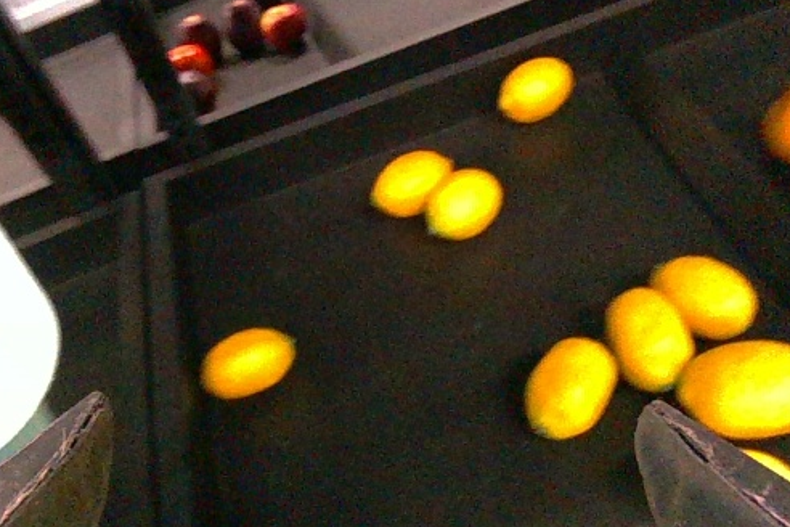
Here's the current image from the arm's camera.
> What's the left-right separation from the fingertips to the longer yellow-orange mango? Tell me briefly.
About 0.286 m right.
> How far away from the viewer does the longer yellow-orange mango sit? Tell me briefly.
Roughly 0.430 m.
